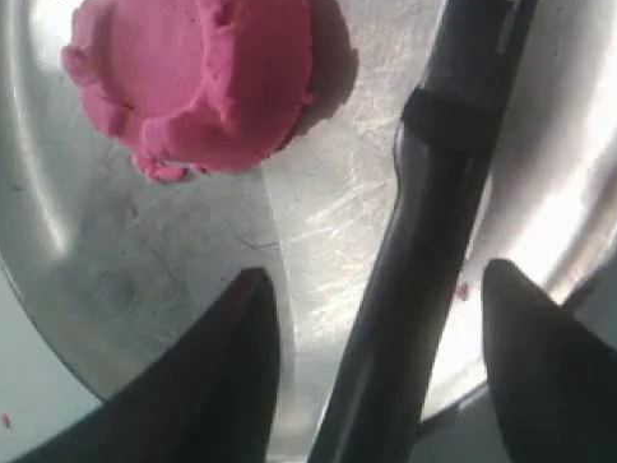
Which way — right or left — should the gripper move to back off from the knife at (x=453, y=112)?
left
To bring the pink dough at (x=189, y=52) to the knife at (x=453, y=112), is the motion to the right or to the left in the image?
right
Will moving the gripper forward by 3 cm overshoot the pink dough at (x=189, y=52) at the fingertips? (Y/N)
N.
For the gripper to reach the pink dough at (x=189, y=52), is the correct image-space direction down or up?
up
